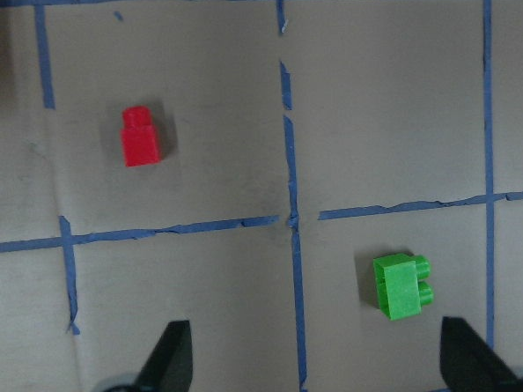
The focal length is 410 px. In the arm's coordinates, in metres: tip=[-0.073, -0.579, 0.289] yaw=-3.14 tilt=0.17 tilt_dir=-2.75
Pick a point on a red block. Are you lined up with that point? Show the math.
Red block: pixel (139, 140)
Going straight down, the gripper lands at: (255, 225)
Error right in the image: about -0.111 m
Error up in the image: about 0.091 m
Image right, in the arm's axes = (cos(yaw), sin(yaw)) = (cos(-3.14), sin(-3.14)) = (-1.000, -0.002)
Image up, in the arm's axes = (-sin(yaw), cos(yaw)) = (0.002, -1.000)
Move = error right * image right + error up * image up = -0.111 * (-1.000, -0.002) + 0.091 * (0.002, -1.000) = (0.111, -0.091) m
Goal = tip + move = (-0.073, -0.579) + (0.111, -0.091) = (0.038, -0.670) m
Length of the move = sqrt(0.111^2 + (-0.091)^2) = 0.144 m
Lined up (within 0.02 m)? 0.144 >= 0.02, so no
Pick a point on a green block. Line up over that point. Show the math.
Green block: pixel (400, 272)
Going straight down, the gripper lands at: (255, 225)
Error right in the image: about 0.155 m
Error up in the image: about -0.055 m
Image right, in the arm's axes = (cos(yaw), sin(yaw)) = (cos(-3.14), sin(-3.14)) = (-1.000, -0.002)
Image up, in the arm's axes = (-sin(yaw), cos(yaw)) = (0.002, -1.000)
Move = error right * image right + error up * image up = 0.155 * (-1.000, -0.002) + (-0.055) * (0.002, -1.000) = (-0.155, 0.055) m
Goal = tip + move = (-0.073, -0.579) + (-0.155, 0.055) = (-0.228, -0.524) m
Length of the move = sqrt((-0.155)^2 + 0.055^2) = 0.164 m
Already lined up (within 0.02 m)? 0.164 >= 0.02, so no
